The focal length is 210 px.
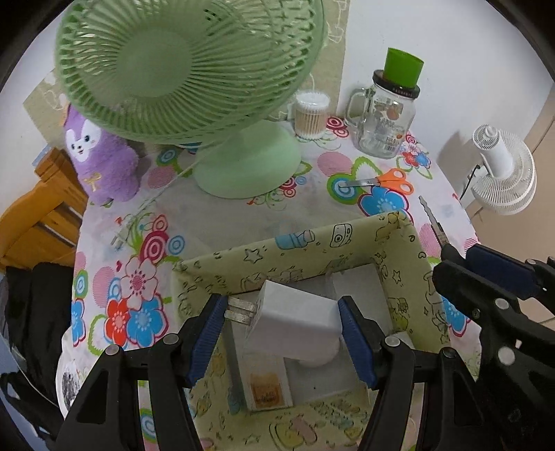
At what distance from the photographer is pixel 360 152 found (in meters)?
0.327

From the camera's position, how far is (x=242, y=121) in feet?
0.572

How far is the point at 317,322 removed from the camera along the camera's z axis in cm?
10.0

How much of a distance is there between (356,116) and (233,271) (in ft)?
1.066

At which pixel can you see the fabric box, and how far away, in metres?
(312, 250), 0.163 metres

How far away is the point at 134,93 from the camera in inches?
3.67

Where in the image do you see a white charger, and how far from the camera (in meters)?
(295,322), 0.098 meters

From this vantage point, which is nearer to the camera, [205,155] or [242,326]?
[242,326]

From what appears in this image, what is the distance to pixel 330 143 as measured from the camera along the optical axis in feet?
1.102

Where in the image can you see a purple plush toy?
(101, 160)

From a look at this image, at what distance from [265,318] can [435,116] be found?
658 mm

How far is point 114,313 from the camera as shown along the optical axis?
0.225 meters

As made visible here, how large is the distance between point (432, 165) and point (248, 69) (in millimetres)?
388

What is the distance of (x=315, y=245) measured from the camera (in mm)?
158

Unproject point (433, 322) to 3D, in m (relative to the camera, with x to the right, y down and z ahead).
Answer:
(0.124, 0.064, 0.130)

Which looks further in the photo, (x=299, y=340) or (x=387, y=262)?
(x=387, y=262)

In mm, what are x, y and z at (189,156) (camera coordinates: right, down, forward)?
(-161, -153, 336)

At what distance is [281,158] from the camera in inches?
11.85

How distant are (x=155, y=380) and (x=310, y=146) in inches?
14.24

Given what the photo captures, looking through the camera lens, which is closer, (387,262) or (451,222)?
(387,262)
